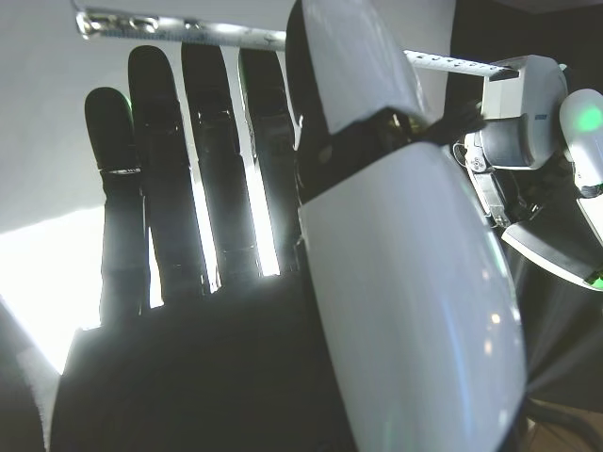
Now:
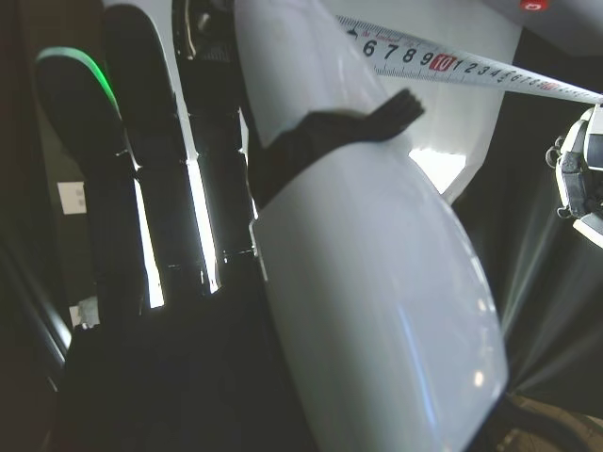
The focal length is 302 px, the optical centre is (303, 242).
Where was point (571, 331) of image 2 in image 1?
[583, 318]
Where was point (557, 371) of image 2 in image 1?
[573, 364]
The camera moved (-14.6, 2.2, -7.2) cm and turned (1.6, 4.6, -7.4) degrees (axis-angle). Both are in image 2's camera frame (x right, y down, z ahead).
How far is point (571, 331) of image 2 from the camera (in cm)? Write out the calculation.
Same point in image 1: (583, 318)
Lens distortion: too large to triangulate
Depth ≈ 65.0 cm
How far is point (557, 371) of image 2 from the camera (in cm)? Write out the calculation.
Same point in image 1: (573, 364)
Lens distortion: too large to triangulate
Depth ≈ 68.5 cm
